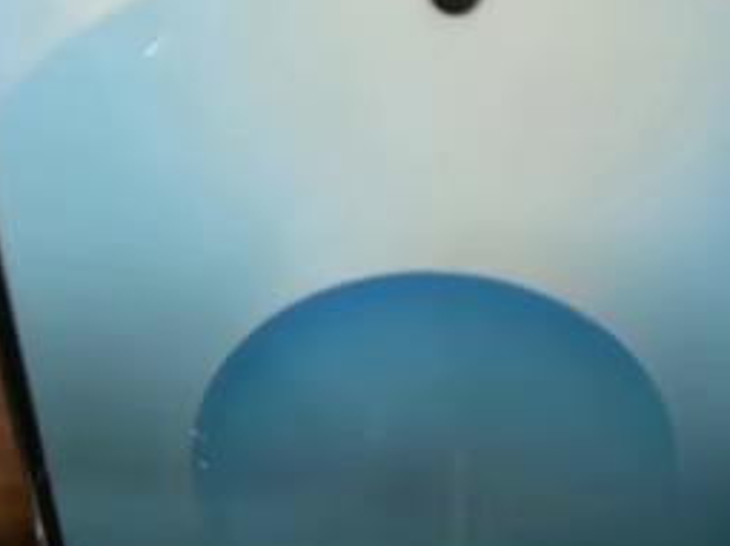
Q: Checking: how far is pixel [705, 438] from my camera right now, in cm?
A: 7.8 centimetres
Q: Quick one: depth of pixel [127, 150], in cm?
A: 7.0 centimetres
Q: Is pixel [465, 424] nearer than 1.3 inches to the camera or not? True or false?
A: false
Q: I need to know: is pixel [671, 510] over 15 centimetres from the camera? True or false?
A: false
